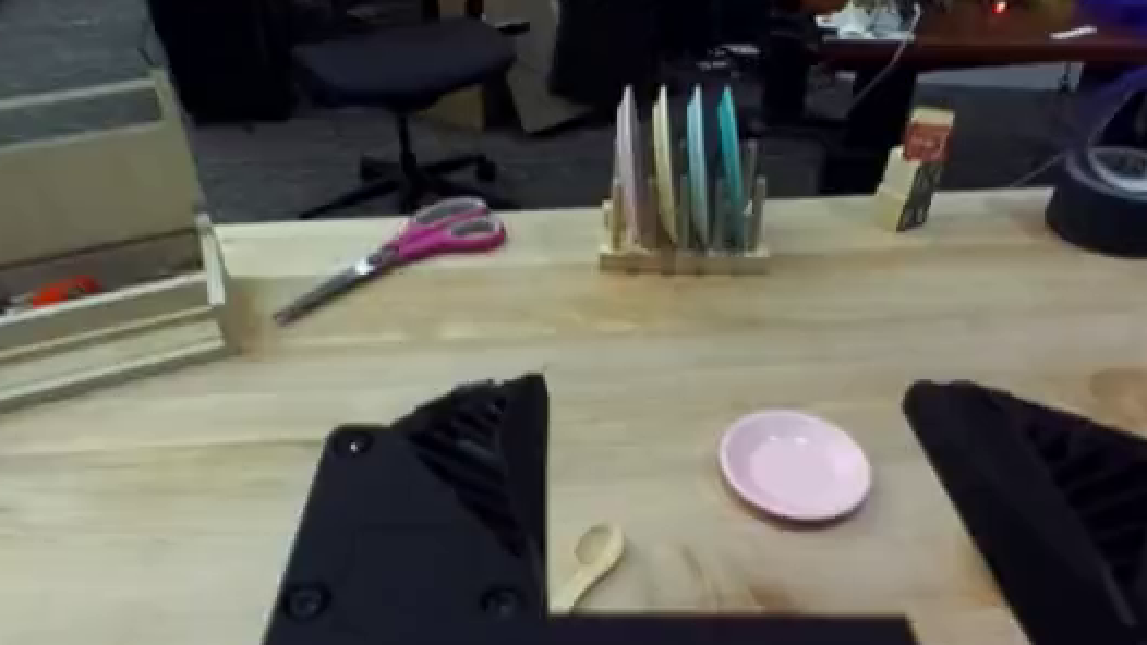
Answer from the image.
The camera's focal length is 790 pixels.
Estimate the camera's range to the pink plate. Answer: 434 mm
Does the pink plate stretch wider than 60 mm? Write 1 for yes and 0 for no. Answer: 1
